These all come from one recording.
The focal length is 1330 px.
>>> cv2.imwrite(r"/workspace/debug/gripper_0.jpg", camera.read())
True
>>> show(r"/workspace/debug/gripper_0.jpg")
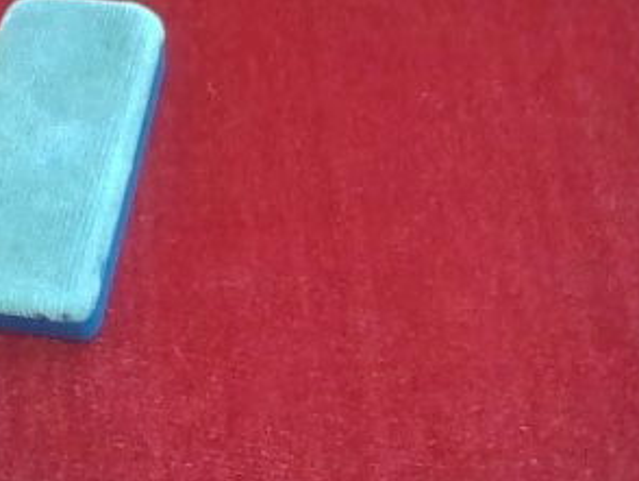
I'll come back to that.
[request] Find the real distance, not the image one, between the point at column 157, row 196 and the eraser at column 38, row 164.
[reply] Best guess: 42 millimeters.
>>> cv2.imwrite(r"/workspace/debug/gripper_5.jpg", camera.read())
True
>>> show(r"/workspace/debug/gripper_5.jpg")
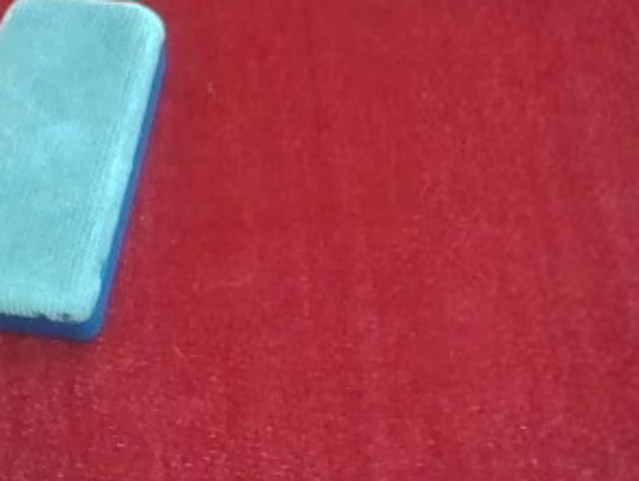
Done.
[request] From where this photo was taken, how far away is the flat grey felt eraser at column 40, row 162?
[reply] Approximately 395 millimeters.
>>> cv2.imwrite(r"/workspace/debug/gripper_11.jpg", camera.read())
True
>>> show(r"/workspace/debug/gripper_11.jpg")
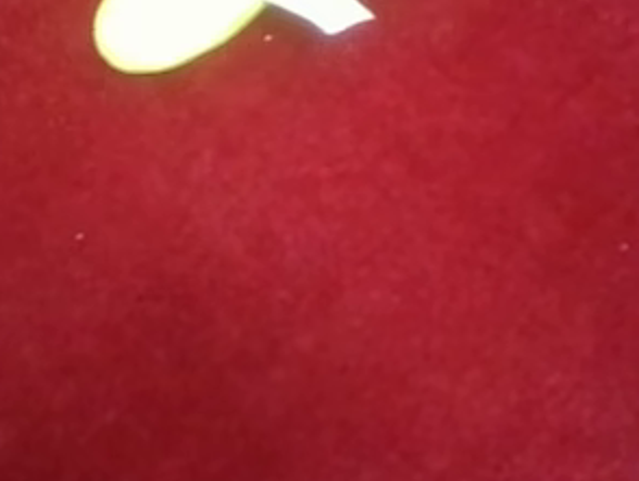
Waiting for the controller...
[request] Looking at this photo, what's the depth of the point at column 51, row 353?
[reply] Its depth is about 397 millimeters.
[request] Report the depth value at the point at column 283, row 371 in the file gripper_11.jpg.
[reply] About 397 millimeters from the camera.
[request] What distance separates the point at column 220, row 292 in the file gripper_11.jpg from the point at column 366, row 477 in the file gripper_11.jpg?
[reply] Approximately 72 millimeters.
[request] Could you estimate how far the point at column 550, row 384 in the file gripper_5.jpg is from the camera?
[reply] Somewhere near 386 millimeters.
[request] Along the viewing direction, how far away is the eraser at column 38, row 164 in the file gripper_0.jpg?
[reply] About 394 millimeters.
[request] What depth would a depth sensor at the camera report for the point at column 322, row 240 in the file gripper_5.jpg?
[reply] The camera is 410 millimeters from the point at column 322, row 240 in the file gripper_5.jpg.
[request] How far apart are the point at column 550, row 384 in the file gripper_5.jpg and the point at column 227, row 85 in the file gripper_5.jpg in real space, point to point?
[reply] Roughly 142 millimeters in a straight line.
